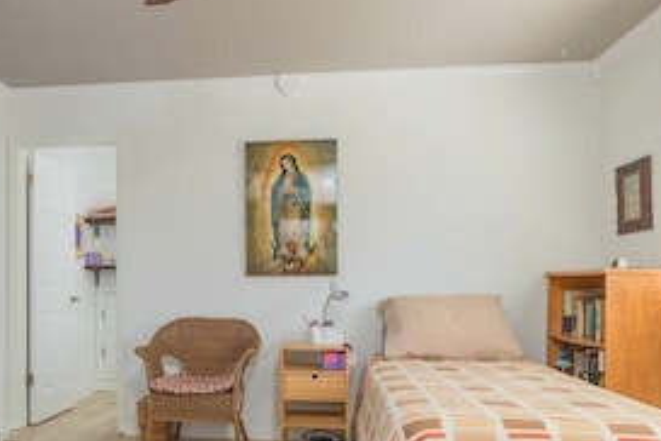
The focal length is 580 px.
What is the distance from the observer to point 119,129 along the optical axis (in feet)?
13.2

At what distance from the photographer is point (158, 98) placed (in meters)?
4.06

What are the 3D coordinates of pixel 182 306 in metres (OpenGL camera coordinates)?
(-1.05, -0.61, -3.90)

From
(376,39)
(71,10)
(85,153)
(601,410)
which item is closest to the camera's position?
(601,410)

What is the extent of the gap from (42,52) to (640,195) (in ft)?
11.7

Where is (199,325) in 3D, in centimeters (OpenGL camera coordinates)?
(-91, -72, -378)

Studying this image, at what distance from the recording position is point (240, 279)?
12.9ft

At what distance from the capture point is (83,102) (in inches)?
159

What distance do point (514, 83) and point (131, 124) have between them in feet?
8.45

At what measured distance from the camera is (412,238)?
4017mm

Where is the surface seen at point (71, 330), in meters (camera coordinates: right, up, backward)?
(-2.25, -0.95, -4.63)

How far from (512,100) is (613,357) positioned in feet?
5.89

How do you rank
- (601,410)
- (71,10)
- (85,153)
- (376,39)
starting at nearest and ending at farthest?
(601,410) < (71,10) < (376,39) < (85,153)

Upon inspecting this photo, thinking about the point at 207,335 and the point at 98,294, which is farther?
the point at 98,294

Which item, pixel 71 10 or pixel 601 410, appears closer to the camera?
pixel 601 410

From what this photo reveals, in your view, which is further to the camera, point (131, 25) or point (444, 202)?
point (444, 202)

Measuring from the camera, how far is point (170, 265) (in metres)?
3.93

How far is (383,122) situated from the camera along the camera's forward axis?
4093mm

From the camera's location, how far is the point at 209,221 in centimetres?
398

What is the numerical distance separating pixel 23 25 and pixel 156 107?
1.12 m

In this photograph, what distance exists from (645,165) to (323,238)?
183cm

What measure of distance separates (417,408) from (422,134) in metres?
2.35

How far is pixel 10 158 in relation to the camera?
3976 mm
